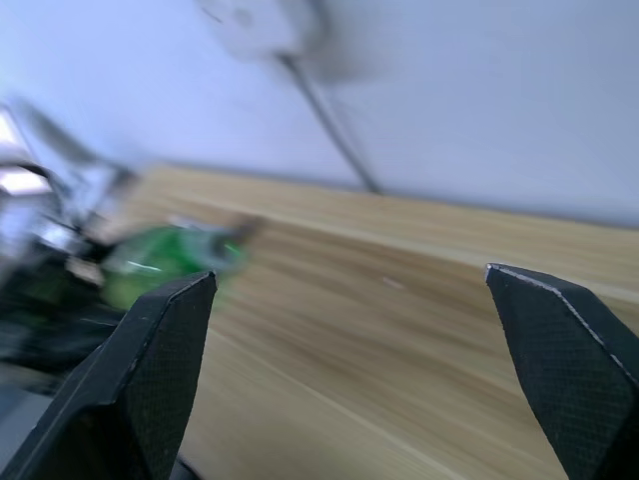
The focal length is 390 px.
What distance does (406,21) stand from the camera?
23.7 centimetres

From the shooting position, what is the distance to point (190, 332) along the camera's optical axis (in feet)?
0.273

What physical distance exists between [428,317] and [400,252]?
6.7cm

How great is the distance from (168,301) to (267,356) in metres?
0.282

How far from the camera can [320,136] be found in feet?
1.301

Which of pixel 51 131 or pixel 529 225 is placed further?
pixel 51 131

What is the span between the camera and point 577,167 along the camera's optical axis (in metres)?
0.265

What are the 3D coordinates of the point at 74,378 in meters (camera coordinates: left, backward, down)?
(0.039, -0.061, 0.022)

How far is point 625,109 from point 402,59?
13.4 centimetres

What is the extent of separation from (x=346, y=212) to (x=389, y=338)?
0.483 feet

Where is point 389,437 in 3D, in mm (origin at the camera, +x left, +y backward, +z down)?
(-47, -259, 132)

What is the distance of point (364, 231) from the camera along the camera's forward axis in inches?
14.68

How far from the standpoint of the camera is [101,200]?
83.3cm

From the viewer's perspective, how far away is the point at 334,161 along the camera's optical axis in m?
0.423

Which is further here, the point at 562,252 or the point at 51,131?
the point at 51,131

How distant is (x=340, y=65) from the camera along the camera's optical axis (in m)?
0.296

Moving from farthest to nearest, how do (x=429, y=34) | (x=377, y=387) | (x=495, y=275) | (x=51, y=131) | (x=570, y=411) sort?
(x=51, y=131) > (x=377, y=387) > (x=429, y=34) > (x=495, y=275) > (x=570, y=411)

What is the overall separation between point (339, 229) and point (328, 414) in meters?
0.174

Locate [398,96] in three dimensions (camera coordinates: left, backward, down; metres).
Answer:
(-0.061, -0.295, -0.109)

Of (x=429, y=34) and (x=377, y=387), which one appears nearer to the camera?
(x=429, y=34)

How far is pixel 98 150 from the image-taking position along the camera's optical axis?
2.857 ft

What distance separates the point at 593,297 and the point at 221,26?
297 millimetres

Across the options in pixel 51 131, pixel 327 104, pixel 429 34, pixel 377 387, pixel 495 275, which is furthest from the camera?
pixel 51 131
